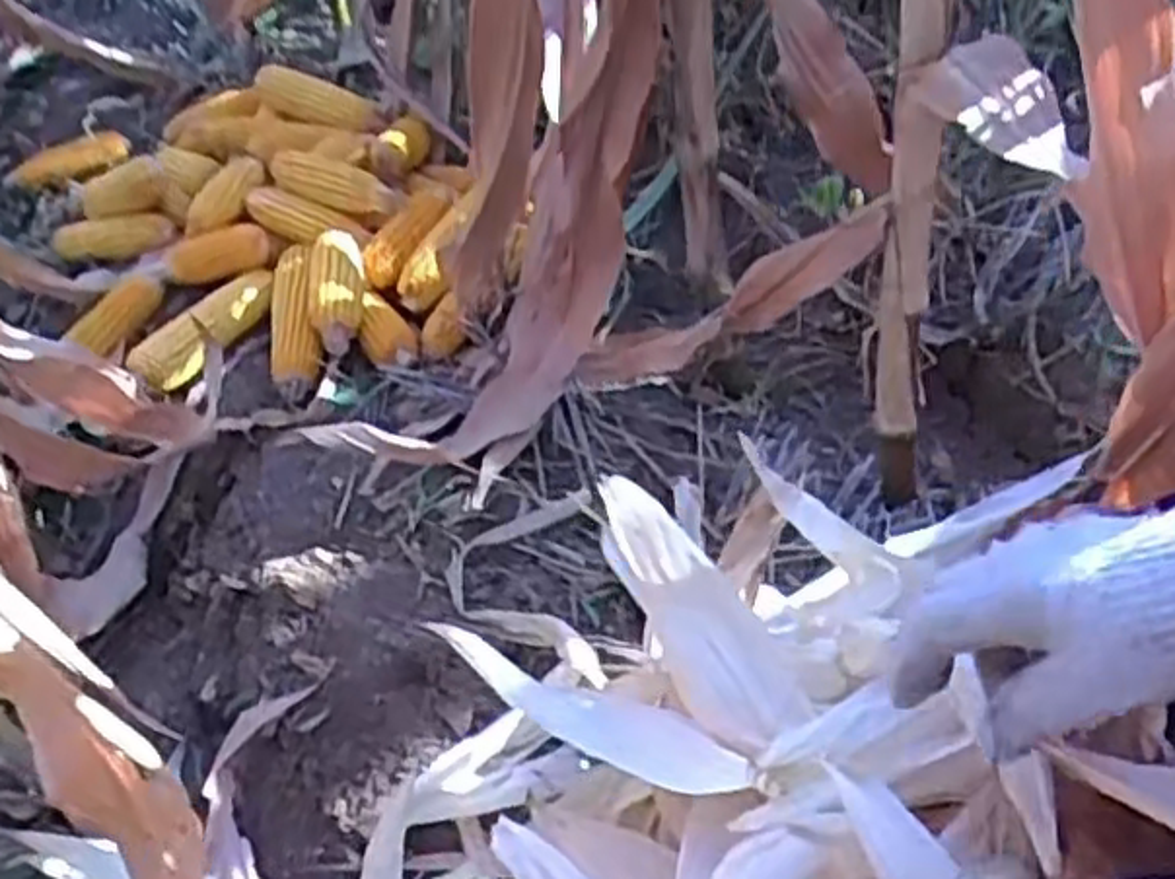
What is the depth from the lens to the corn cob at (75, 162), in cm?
172.9
